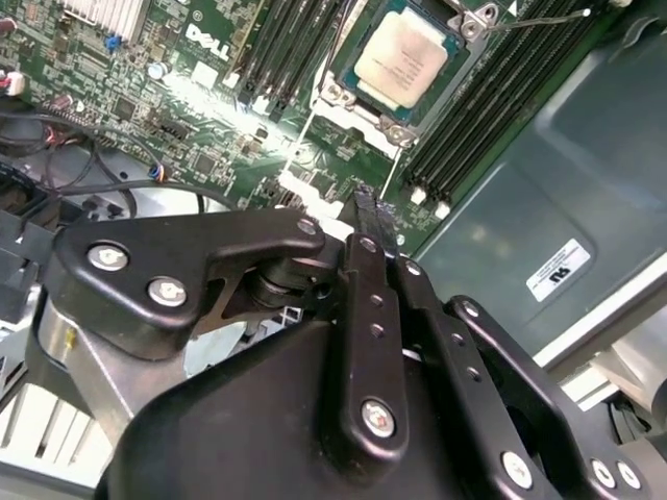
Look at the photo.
To grasp the cpu, the gripper must open about 4 cm.
Straight-line distance, the cpu @ (403, 57) to the metal-framed socket @ (388, 127): 4 cm.
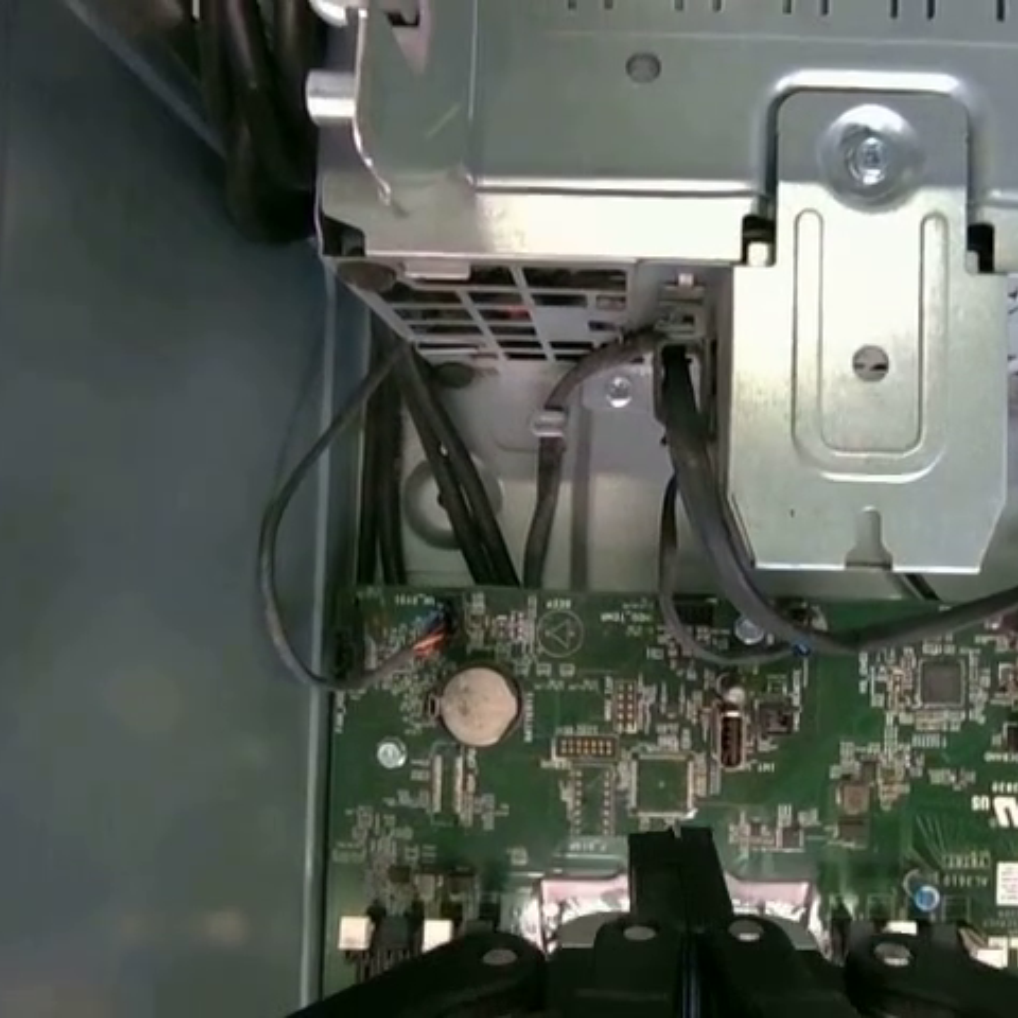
To grasp the round coin battery, the gripper must open about 2 cm.
Straight-line distance, the round coin battery @ (478, 703) to the grey metal cage @ (864, 342): 13 cm.
